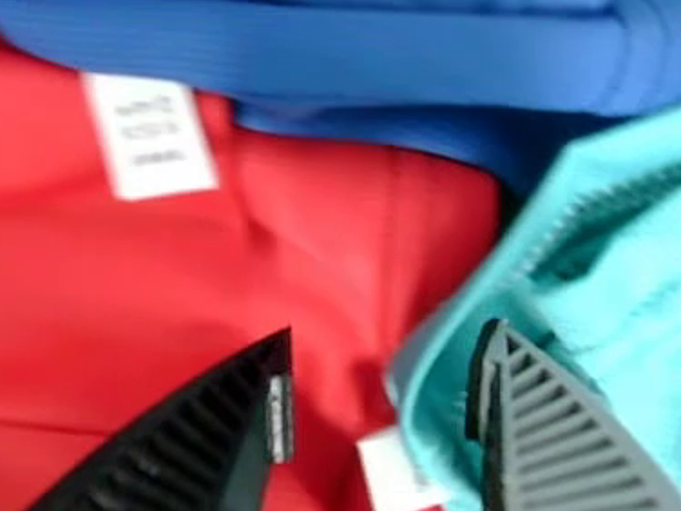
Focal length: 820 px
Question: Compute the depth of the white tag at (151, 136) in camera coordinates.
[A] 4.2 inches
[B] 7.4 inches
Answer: [A] 4.2 inches

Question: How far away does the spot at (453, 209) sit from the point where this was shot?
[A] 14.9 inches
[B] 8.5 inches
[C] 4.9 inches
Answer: [C] 4.9 inches

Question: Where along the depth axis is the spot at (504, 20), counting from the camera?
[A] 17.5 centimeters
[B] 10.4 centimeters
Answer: [B] 10.4 centimeters

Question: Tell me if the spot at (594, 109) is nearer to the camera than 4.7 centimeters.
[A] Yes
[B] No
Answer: [B] No

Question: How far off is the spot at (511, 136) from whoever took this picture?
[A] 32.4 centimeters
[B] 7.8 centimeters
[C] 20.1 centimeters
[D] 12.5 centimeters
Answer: [D] 12.5 centimeters

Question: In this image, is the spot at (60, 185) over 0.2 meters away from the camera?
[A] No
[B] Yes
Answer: [A] No

